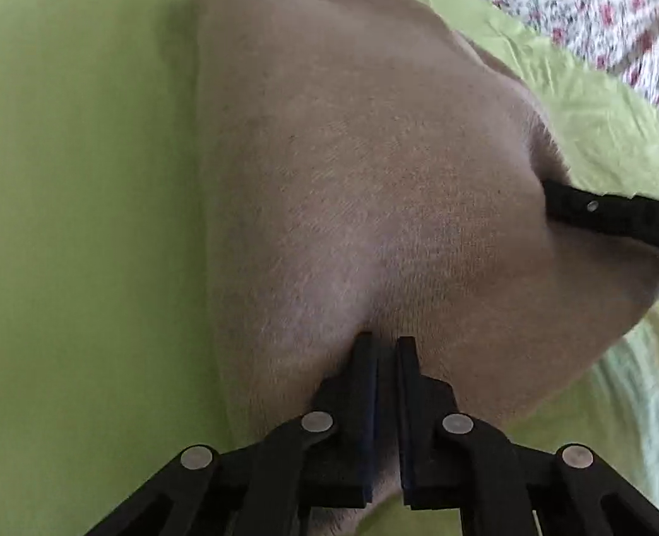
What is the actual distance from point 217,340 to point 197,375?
0.075 ft

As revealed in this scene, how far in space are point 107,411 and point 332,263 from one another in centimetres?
8.1

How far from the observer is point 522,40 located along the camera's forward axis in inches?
17.78

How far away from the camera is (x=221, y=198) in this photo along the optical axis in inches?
4.15

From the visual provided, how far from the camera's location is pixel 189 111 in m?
0.172

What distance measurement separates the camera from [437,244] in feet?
0.438

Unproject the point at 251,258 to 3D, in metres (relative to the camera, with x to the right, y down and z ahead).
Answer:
(-0.020, -0.002, 0.099)

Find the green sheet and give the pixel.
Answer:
(42, 201)

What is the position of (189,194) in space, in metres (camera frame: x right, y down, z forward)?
(-0.057, -0.028, 0.148)

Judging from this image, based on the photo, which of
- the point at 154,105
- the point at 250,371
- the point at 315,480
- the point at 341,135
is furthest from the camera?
the point at 154,105

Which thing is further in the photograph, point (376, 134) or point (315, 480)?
point (376, 134)

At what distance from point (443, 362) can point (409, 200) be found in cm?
5.6

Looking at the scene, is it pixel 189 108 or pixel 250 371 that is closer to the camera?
pixel 250 371

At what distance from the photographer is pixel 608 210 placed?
16.5 centimetres

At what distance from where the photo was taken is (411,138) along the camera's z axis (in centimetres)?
13.9

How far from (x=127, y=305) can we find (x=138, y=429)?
40mm

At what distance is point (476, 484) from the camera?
59 mm

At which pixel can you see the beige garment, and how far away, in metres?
(339, 176), 0.118 metres

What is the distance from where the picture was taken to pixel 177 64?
0.188 meters
